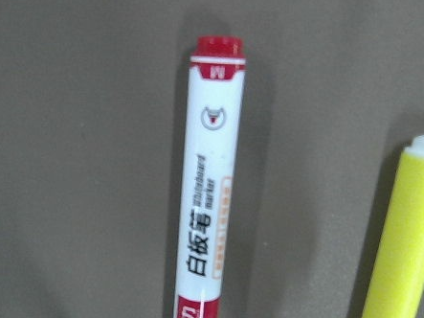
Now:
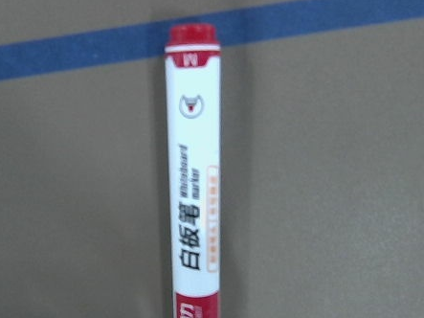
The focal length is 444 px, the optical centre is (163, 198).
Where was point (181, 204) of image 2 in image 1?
moved
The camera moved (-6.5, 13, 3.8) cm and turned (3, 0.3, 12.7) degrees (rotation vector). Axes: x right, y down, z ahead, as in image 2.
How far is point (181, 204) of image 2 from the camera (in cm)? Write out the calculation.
Same point in image 1: it moved, so can't triangulate
Depth ≈ 12.9 cm
